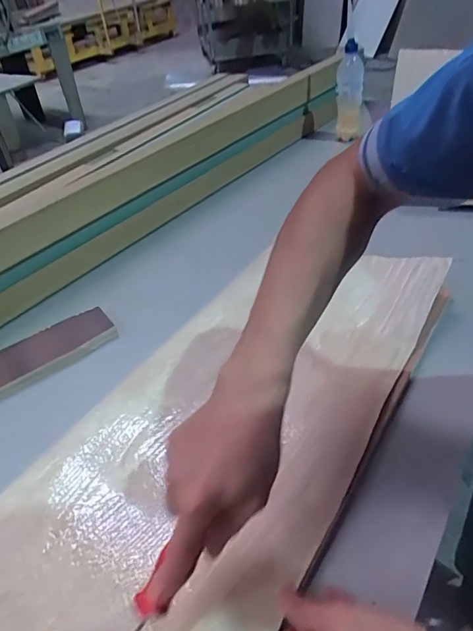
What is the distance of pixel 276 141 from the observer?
1.165 m

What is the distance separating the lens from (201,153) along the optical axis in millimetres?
959

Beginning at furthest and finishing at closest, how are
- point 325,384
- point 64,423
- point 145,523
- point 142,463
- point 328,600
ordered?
point 64,423, point 325,384, point 142,463, point 145,523, point 328,600

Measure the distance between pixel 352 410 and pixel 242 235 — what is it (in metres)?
0.639

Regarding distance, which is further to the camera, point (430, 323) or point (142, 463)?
point (430, 323)

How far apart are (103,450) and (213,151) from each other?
69.6 cm

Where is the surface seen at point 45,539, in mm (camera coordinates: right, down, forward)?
(-188, 220, 450)

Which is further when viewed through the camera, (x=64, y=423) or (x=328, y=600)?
(x=64, y=423)

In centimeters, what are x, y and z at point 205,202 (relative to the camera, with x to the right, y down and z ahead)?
(-6.9, -25.0, 101.4)

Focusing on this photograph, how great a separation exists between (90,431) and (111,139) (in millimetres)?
1029

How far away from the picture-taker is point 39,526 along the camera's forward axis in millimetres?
460

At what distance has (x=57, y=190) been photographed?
1090 millimetres

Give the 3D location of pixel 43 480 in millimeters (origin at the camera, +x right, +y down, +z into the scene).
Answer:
(-214, 182, 506)

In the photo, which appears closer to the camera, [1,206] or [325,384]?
[325,384]

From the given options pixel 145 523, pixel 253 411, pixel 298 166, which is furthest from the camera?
pixel 298 166

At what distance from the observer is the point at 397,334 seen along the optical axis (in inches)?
24.12

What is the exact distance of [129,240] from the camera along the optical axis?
895 millimetres

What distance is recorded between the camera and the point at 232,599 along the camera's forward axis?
39.5 centimetres

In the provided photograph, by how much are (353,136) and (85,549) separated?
44.11 inches

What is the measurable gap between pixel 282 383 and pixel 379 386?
10.34 inches

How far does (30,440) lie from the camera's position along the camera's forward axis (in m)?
0.616

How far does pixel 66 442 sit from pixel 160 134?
984 mm

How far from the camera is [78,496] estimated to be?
1.581ft
